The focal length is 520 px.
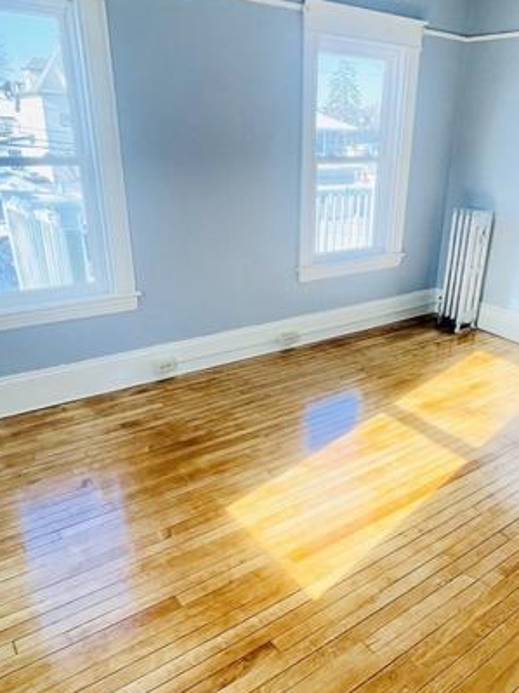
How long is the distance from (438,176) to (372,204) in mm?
735

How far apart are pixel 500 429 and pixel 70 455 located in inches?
92.2

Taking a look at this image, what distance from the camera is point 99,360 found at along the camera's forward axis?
328 cm

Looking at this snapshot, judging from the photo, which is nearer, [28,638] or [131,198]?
[28,638]

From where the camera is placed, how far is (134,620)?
1782 mm

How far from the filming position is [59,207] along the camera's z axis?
300 cm

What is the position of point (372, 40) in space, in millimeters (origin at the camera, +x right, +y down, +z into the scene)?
(797, -2065, 3643)

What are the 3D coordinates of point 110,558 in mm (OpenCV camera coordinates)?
(-568, 837, 2063)

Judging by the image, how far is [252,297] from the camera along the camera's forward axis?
371cm

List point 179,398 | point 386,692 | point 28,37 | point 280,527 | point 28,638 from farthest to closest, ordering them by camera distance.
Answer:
point 179,398 → point 28,37 → point 280,527 → point 28,638 → point 386,692

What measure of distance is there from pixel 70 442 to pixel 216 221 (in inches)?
62.3

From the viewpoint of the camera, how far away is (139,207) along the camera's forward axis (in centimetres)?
314

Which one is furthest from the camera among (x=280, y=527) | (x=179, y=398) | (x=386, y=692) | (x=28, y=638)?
(x=179, y=398)

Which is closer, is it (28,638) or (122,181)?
(28,638)

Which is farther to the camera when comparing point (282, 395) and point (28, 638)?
point (282, 395)

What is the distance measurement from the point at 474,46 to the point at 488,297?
1.96m

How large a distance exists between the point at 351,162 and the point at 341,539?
2.85m

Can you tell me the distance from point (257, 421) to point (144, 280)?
1.10 metres

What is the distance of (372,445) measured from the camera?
8.98ft

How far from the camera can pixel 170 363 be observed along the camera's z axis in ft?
11.5

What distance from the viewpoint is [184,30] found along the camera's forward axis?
3019mm

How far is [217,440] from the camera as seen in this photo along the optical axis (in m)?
2.84

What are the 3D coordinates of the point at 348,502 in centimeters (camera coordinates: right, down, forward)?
(41, 72, 231)
